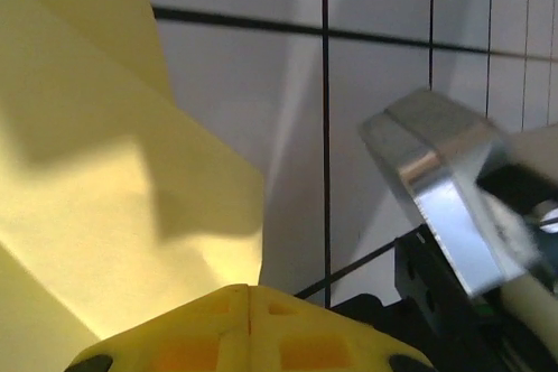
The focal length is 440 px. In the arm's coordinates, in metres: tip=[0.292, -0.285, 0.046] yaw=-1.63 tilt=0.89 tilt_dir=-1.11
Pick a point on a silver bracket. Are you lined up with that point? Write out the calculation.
Silver bracket: at (447, 202)
Going straight down, the gripper lands at: (148, 269)
Error right in the image ≈ 0.029 m
Error up in the image ≈ 0.023 m
Image right, in the arm's axes = (cos(yaw), sin(yaw)) = (cos(-1.63), sin(-1.63)) = (-0.059, -0.998)
Image up, in the arm's axes = (-sin(yaw), cos(yaw)) = (0.998, -0.059)
Move = error right × image right + error up × image up = 0.029 × (-0.059, -0.998) + 0.023 × (0.998, -0.059) = (0.021, -0.030) m
Target = tip + move = (0.292, -0.285) + (0.021, -0.030) = (0.313, -0.315) m
Length of the move = √(0.021² + (-0.030)²) = 0.037 m
Lined up (within 0.02 m)? 0.037 ≥ 0.02, so no
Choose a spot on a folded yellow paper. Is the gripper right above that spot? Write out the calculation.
Folded yellow paper: at (28, 167)
Going straight down, the gripper lands at: (148, 269)
Error right in the image ≈ -0.030 m
Error up in the image ≈ 0.029 m
Image right, in the arm's axes = (cos(yaw), sin(yaw)) = (cos(-1.63), sin(-1.63)) = (-0.059, -0.998)
Image up, in the arm's axes = (-sin(yaw), cos(yaw)) = (0.998, -0.059)
Move = error right × image right + error up × image up = -0.030 × (-0.059, -0.998) + 0.029 × (0.998, -0.059) = (0.031, 0.028) m
Target = tip + move = (0.292, -0.285) + (0.031, 0.028) = (0.323, -0.257) m
Length of the move = √(0.031² + 0.028²) = 0.042 m
Lined up (within 0.02 m)? 0.042 ≥ 0.02, so no
